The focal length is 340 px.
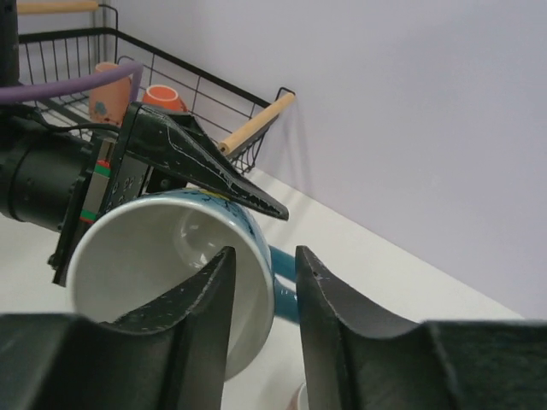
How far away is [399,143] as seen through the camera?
590mm

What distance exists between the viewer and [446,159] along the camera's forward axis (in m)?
0.569

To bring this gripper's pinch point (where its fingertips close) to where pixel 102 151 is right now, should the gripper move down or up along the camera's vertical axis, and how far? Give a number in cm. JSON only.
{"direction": "up", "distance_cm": 4.7}

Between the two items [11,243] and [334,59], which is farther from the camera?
[334,59]

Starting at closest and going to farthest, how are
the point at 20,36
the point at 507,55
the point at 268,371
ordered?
1. the point at 268,371
2. the point at 507,55
3. the point at 20,36

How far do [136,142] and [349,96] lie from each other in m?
0.509

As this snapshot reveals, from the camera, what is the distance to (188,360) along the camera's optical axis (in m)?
0.066

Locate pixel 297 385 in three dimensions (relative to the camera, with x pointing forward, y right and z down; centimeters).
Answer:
(42.0, 3.1, 22.5)

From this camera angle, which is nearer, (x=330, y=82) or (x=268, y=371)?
(x=268, y=371)

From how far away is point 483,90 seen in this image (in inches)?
19.62

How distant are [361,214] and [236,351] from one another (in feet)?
1.904

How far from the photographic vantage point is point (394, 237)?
2.252 ft

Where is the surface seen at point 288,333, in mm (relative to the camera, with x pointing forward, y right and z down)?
(472, 21, 177)

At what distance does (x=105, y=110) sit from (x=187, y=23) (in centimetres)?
23.4

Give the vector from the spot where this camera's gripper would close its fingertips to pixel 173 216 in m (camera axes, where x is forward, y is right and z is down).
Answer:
(0.035, -0.051, -0.015)

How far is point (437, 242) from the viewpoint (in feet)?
2.130

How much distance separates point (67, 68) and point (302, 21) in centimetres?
49.6

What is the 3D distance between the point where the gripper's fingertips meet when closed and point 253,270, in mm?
17

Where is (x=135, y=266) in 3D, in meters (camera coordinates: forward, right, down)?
(0.166, -0.069, 0.029)

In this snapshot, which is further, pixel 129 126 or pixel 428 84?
pixel 428 84

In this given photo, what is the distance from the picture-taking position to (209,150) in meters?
0.190

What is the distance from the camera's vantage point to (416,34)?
50.0 cm

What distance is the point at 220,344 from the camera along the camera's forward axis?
10.8 cm

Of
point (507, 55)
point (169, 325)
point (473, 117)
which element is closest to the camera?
point (169, 325)

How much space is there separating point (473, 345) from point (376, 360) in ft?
0.061

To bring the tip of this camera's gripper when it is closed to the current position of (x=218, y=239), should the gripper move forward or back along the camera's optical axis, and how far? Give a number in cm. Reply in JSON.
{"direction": "forward", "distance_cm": 4.6}

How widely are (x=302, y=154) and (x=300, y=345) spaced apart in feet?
1.232
